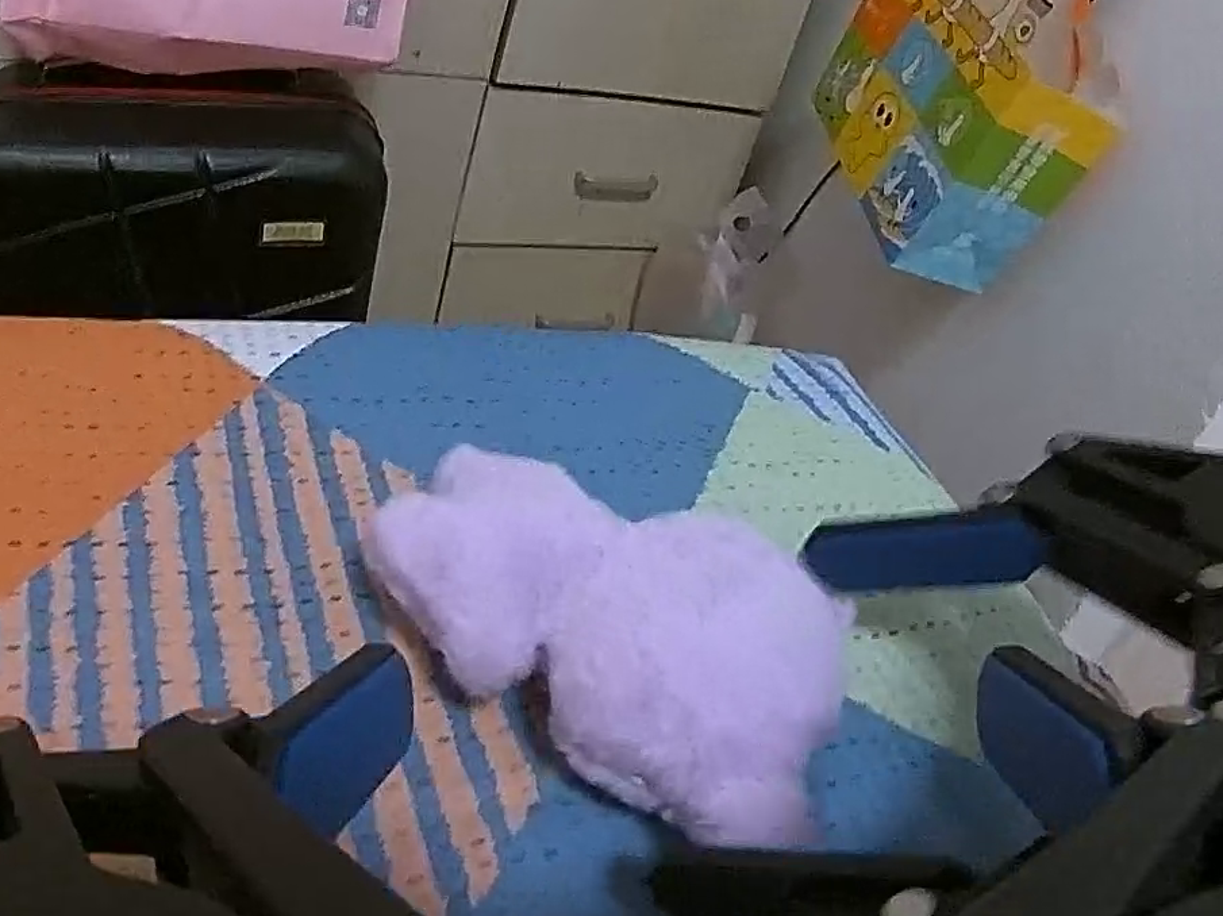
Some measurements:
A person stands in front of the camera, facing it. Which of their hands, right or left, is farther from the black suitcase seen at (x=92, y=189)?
left
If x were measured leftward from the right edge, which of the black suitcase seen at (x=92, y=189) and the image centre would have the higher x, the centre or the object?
the object
